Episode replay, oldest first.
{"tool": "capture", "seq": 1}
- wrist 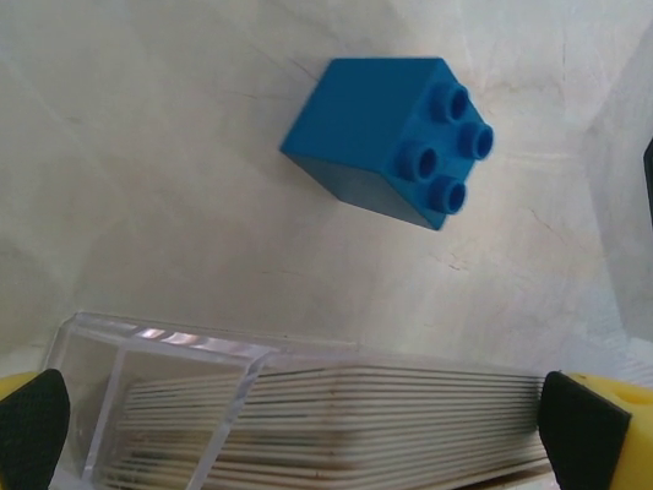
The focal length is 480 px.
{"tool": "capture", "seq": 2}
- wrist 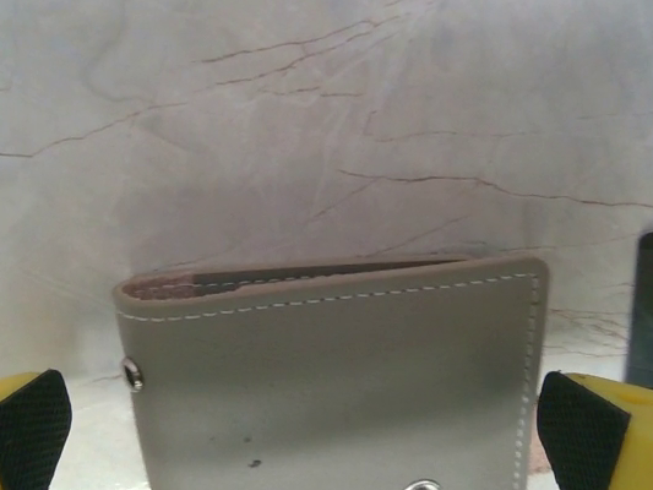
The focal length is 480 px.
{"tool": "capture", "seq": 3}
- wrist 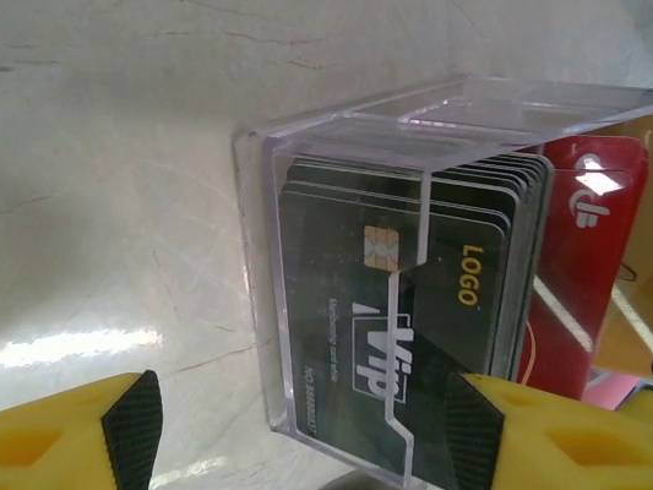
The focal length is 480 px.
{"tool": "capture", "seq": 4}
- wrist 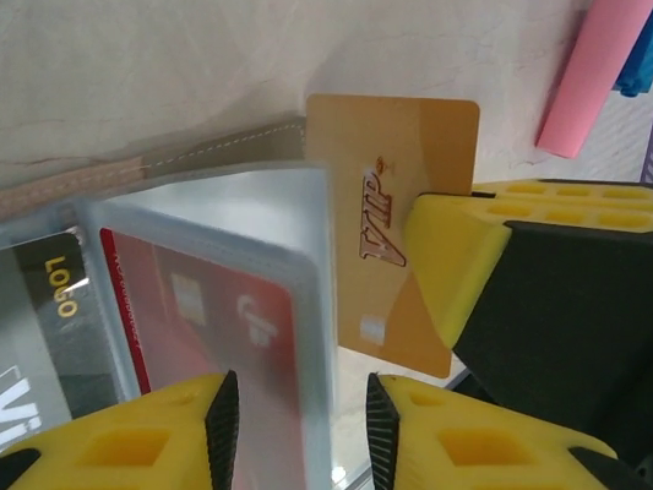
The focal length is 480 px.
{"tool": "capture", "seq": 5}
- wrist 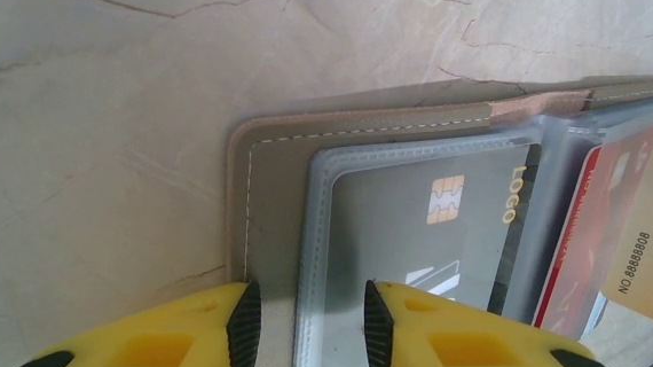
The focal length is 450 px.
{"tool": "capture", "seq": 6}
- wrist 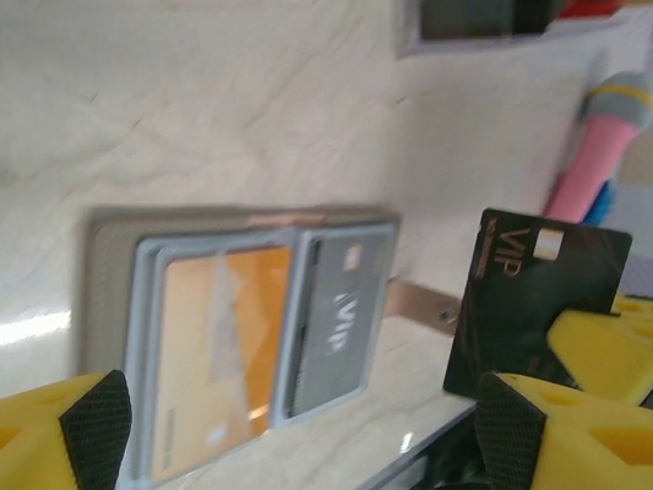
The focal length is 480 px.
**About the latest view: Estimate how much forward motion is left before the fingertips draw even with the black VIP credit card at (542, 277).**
91 mm.

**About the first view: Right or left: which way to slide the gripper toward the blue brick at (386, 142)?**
Right, I think.

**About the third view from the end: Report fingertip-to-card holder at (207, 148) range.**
Looks like 75 mm.

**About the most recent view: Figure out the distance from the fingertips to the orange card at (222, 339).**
It measures 92 mm.

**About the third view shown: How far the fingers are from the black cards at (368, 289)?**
Estimated at 34 mm.

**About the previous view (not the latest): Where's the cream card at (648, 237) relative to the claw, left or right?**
The answer is right.

